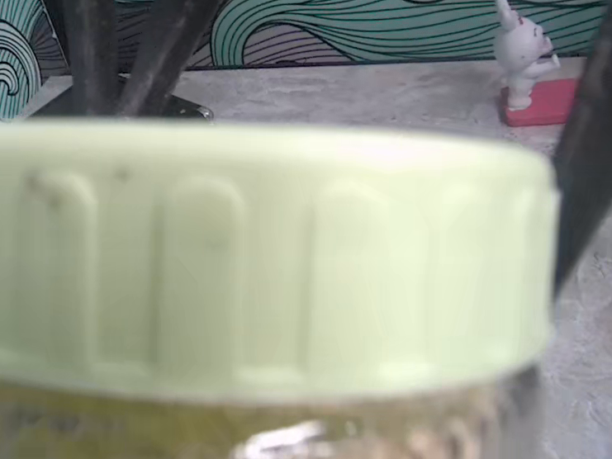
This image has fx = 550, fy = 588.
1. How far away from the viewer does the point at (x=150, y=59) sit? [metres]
0.139 metres.
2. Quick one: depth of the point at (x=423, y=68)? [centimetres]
Its depth is about 64.7 centimetres.
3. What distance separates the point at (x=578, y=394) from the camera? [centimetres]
Roughly 38.6 centimetres.
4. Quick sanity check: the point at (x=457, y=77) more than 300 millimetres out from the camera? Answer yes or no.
Yes
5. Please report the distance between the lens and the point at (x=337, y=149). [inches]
I'd say 1.9 inches.
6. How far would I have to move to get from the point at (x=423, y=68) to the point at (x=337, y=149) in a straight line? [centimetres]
Looks like 62.9 centimetres.
